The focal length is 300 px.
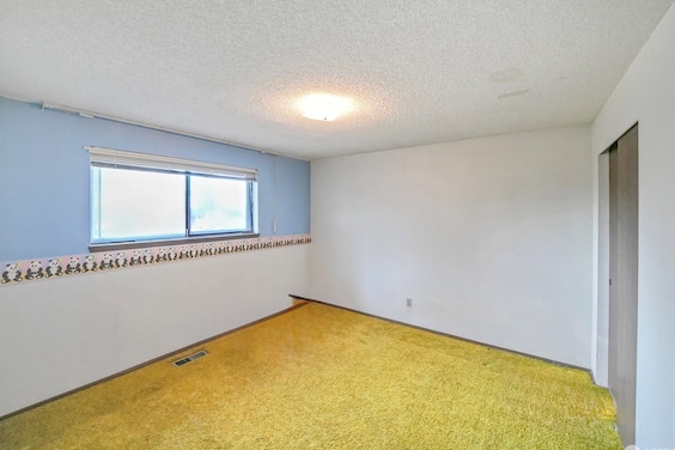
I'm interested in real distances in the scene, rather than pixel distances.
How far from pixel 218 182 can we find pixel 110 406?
228cm

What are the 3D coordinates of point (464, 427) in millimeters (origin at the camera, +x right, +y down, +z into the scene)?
(846, 1352, 2044)

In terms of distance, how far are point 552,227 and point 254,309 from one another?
3414 mm

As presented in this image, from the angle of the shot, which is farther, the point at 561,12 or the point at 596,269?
the point at 596,269

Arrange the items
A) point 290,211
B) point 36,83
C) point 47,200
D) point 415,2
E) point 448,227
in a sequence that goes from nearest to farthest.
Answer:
point 415,2, point 36,83, point 47,200, point 448,227, point 290,211

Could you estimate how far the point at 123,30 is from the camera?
1257mm

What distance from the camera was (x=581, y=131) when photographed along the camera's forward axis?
2761 millimetres

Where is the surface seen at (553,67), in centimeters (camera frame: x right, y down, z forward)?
(119, -87, 166)

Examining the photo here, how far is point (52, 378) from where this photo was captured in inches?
87.0

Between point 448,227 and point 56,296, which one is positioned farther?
point 448,227

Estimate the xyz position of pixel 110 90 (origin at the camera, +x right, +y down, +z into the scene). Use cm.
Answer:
(-149, -89, 190)

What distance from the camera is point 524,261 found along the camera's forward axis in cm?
307

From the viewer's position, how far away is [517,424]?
208cm

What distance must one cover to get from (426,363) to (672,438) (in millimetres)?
1867

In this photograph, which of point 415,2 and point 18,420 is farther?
point 18,420

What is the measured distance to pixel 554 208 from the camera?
9.51ft

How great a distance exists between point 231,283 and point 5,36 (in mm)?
2738

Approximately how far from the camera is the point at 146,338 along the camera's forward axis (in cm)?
276

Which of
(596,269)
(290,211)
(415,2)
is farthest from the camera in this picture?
(290,211)

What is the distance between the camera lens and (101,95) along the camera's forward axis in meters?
1.97

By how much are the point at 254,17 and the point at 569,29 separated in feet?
4.42

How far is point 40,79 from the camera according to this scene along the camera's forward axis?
1.73 m

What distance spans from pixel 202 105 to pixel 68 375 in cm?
234
